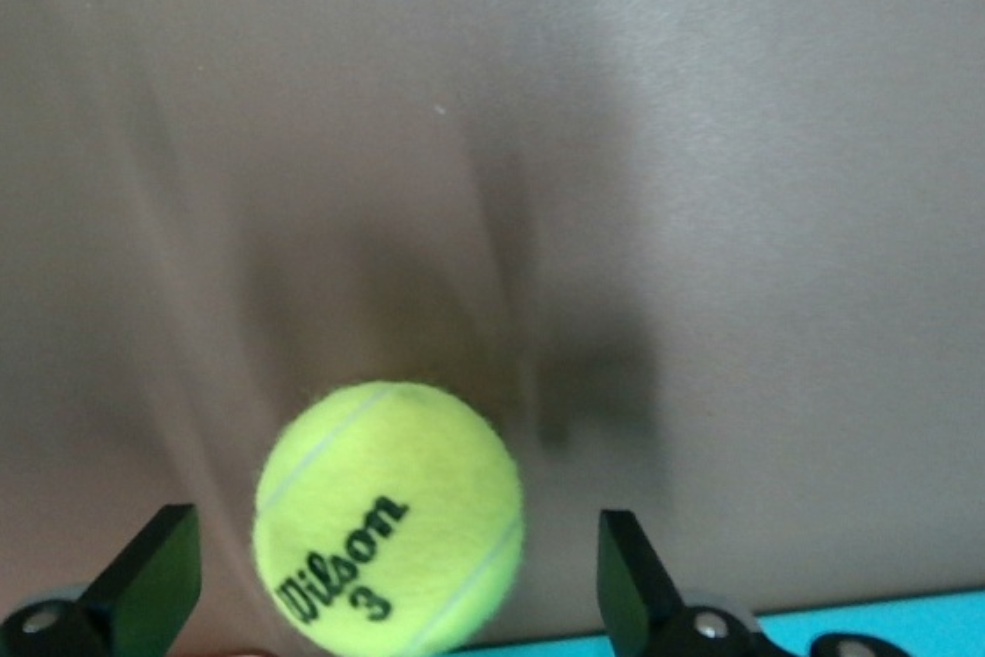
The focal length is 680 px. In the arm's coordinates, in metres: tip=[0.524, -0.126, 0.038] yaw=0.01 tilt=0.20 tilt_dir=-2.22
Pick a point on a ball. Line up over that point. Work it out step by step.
Ball: at (390, 519)
Going straight down, the gripper lands at: (405, 526)
Offset right in the picture ≈ 0.001 m
Offset up in the picture ≈ 0.017 m
Picture right, in the arm's axes = (cos(yaw), sin(yaw)) = (cos(0.01), sin(0.01)) = (1.000, 0.010)
Picture up, in the arm's axes = (-sin(yaw), cos(yaw)) = (-0.010, 1.000)
Move = offset right × picture right + offset up × picture up = 0.001 × (1.000, 0.010) + 0.017 × (-0.010, 1.000) = (0.001, 0.017) m
New position = tip + move = (0.524, -0.126) + (0.001, 0.017) = (0.525, -0.109) m
Length of the move = √(0.001² + 0.017²) = 0.017 m
Lined up to begin with (within 0.02 m)? 0.017 < 0.02, so yes
